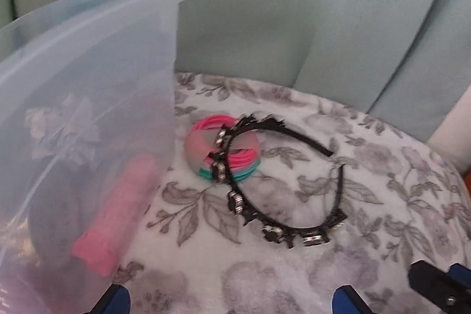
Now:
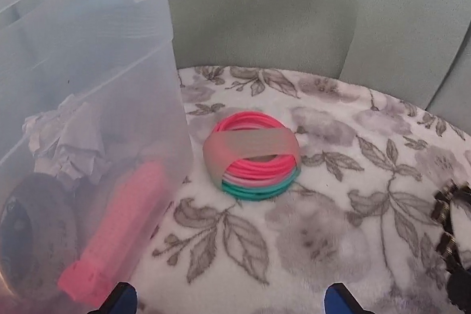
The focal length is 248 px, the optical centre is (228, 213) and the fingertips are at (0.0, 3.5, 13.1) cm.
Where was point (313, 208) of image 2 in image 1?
[270, 189]
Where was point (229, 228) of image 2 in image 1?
[207, 204]
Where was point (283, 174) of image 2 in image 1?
[248, 163]
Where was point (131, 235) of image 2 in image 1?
[129, 212]
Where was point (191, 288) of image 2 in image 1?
[181, 250]
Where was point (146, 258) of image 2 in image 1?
[142, 229]
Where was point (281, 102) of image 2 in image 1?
[244, 106]
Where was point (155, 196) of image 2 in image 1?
[148, 182]
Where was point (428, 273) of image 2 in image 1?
[365, 236]
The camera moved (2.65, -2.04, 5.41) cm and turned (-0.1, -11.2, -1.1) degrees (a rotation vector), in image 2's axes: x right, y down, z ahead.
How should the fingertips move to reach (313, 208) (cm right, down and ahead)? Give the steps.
In image 1: (270, 189)
Lens distortion: small
Without the rotation = (270, 189) rotated by (0.1, 11.2, 1.1) degrees = (323, 189)
Disparity in y = 189 − 208 = -19 px
Pixels from centre = 189 − 213 = -24 px
Depth = (focal length × move down − pixels from centre × move ahead) ÷ disparity = (248 × (-2.04) − (-24) × 5.41) ÷ (-19) = (-505.92 − (-129.84)) ÷ (-19) = -376.08 ÷ (-19) = 19.8 cm
Right of the camera ≈ 7.1 cm
Down from the camera ≈ -0.4 cm
From the fingertips = (right, down, depth) − fingertips = (7.1, -0.4, 19.8) − (0.0, 3.5, 13.1) = (7.1, -3.9, 6.7) cm
Between the fingers? no
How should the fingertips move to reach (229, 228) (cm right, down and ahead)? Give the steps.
In image 1: (207, 204)
Lens distortion: small
Without the rotation = (207, 204) rotated by (0.1, 11.2, 1.1) degrees = (256, 204)
Disparity in x = 256 − 229 = 27 px
Pixels from centre = 256 − 228 = 28 px
Depth = (focal length × move right − pixels from centre × move ahead) ÷ disparity = (248 × 2.65 − 28 × 5.41) ÷ 27 = (657.2 − 151.48) ÷ 27 = 505.72 ÷ 27 = 18.7 cm
Right of the camera = (x − centre x) × depth ÷ focal length = (229 − 228) × 18.7 ÷ 248 = 0.1 cm
Down from the camera = (y − centre y) × depth ÷ focal length = (228 − 213) × 18.7 ÷ 248 = 1.1 cm
From the fingertips = (right, down, depth) − fingertips = (0.1, 1.1, 18.7) − (0.0, 3.5, 13.1) = (0.1, -2.4, 5.6) cm
Between the fingers? no
